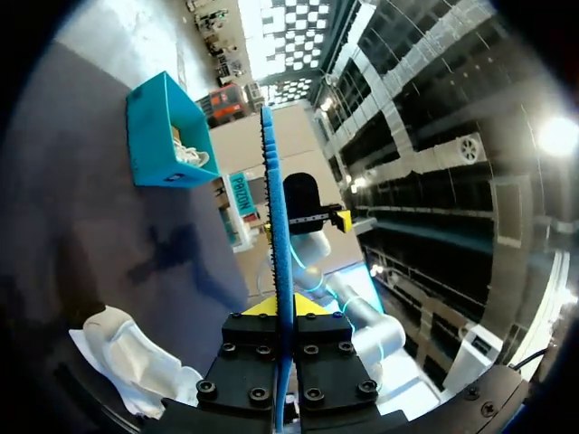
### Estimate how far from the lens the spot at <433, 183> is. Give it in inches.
151.1 inches

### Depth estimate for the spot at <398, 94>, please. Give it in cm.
353.5 centimeters

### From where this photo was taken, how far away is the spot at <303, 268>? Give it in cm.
54.7 centimeters

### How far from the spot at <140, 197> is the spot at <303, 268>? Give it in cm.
48.9 centimeters

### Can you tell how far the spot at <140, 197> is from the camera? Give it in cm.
37.0 centimeters

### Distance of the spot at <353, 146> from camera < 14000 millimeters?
yes

